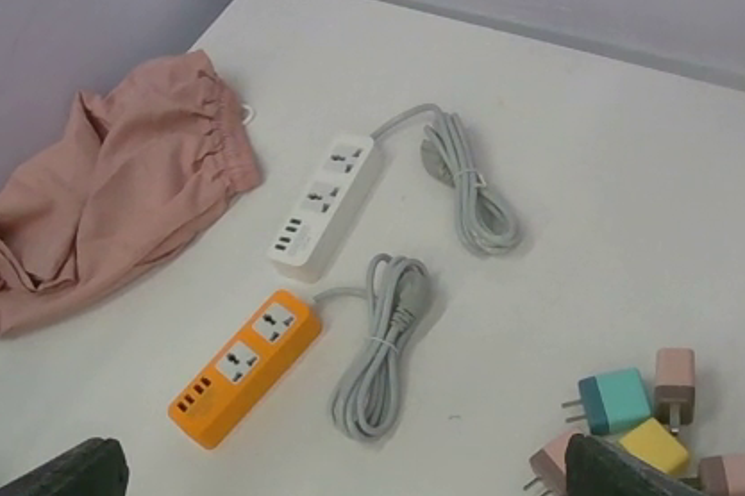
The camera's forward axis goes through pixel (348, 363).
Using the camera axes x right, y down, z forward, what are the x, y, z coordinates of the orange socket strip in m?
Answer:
[-0.079, -0.010, 0.699]
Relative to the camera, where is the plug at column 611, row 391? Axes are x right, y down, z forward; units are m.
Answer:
[0.196, 0.021, 0.574]
